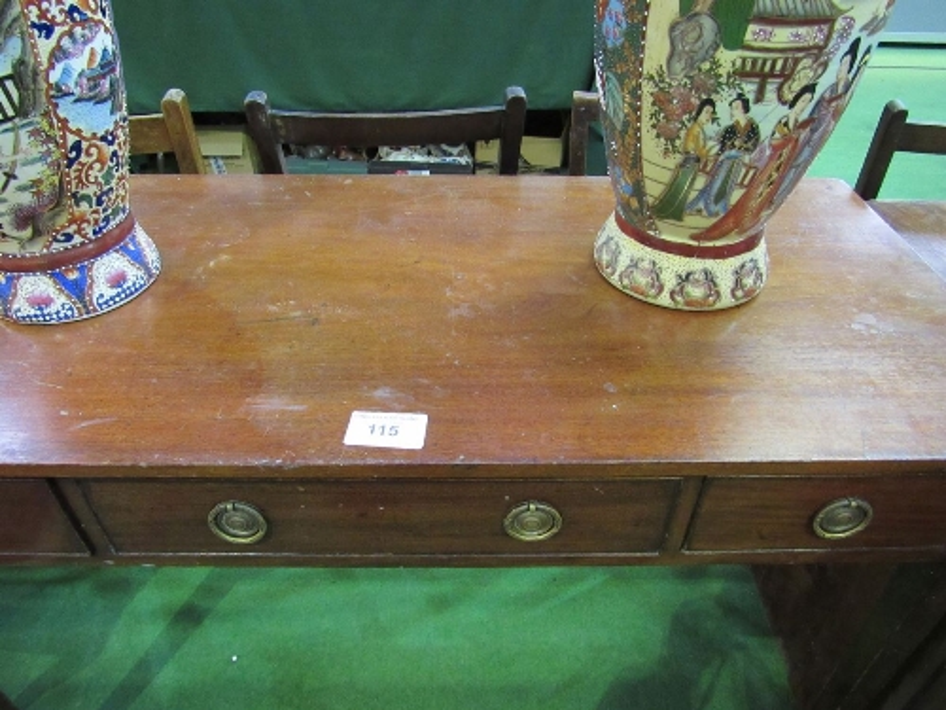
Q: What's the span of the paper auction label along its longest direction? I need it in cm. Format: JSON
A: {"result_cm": 6.7}
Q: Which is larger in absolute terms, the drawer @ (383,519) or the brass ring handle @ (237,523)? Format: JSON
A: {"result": "drawer"}
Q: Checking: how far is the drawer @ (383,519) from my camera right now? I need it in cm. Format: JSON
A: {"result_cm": 89.5}
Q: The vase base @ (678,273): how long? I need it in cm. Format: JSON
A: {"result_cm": 16.7}
